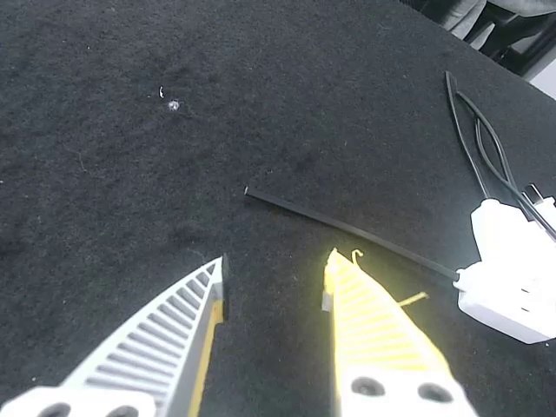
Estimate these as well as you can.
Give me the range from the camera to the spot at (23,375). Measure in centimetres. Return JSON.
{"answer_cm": 14.9}
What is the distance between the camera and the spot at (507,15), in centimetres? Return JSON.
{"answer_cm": 76.4}
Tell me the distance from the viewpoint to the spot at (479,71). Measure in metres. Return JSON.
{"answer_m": 0.352}
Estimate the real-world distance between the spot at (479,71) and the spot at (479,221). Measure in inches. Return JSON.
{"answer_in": 6.7}
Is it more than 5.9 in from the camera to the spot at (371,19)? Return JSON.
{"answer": true}
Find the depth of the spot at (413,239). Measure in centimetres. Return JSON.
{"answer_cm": 24.0}
